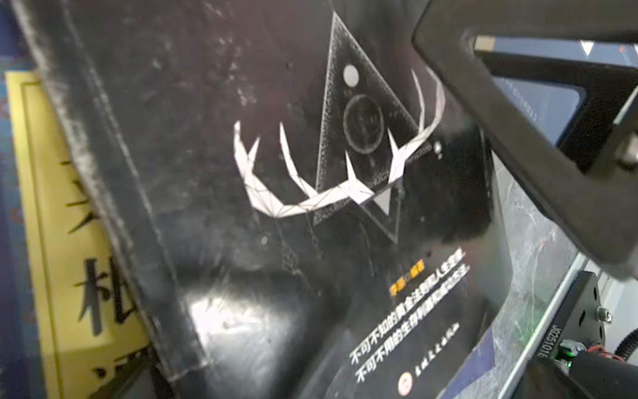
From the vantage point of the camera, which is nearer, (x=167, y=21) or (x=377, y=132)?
(x=167, y=21)

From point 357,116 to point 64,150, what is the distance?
0.073m

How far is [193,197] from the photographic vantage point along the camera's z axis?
0.090m

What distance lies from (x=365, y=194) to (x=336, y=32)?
0.045 metres

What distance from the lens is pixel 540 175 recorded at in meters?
0.097

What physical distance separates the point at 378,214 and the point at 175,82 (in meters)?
0.069

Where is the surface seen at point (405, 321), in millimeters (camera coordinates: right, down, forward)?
(29, 37, 136)

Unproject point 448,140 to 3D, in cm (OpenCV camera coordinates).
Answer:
(4.9, -2.1, 14.6)

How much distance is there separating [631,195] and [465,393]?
0.530 ft

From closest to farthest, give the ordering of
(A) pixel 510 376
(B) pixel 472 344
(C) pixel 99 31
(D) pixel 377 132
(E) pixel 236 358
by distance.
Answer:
(C) pixel 99 31 → (E) pixel 236 358 → (D) pixel 377 132 → (B) pixel 472 344 → (A) pixel 510 376

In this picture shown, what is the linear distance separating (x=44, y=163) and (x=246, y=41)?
4.8cm

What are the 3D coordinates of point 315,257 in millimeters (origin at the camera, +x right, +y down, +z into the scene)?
(-1, 14, 111)

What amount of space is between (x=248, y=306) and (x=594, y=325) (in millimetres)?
303

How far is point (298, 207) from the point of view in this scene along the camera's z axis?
107 millimetres

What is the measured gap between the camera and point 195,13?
0.284ft

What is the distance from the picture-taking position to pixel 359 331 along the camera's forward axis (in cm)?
12.3

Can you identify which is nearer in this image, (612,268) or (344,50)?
(612,268)

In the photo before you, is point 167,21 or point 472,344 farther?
point 472,344

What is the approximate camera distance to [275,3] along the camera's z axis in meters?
0.098

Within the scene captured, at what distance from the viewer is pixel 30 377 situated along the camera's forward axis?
0.087 m

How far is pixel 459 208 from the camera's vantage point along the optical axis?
0.500 ft

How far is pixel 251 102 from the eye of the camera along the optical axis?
9.6cm

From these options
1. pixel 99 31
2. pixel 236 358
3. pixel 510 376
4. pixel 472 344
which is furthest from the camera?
pixel 510 376
